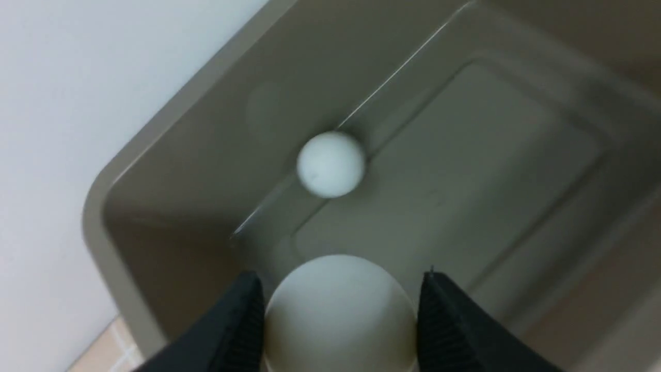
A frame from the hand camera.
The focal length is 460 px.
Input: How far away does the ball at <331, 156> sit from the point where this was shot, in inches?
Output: around 10.8 inches
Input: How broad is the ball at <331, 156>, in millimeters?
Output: around 42 millimeters
